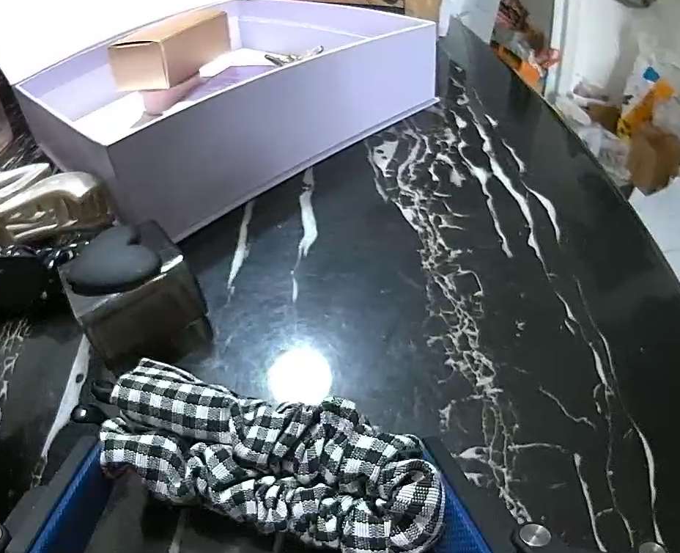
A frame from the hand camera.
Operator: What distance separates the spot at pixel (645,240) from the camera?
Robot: 195 millimeters
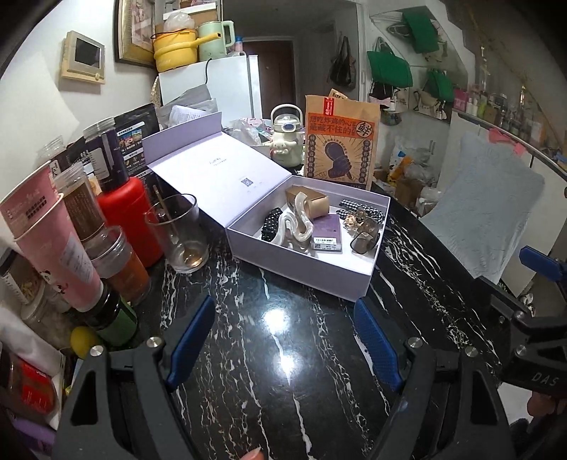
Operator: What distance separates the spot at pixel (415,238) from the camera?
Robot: 374 millimeters
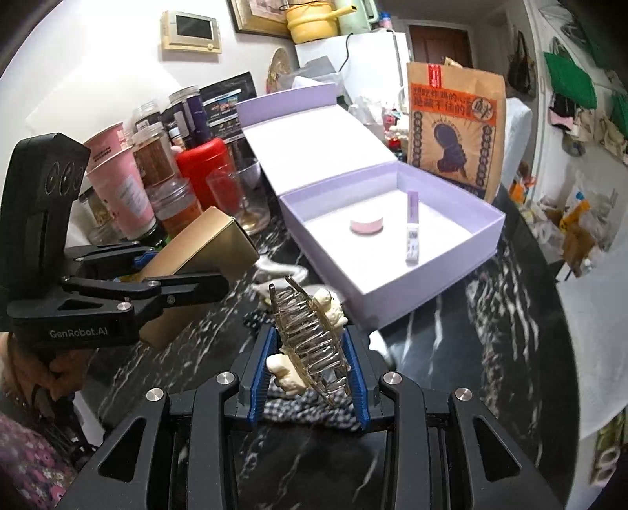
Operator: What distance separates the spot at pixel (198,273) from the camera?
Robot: 133 millimeters
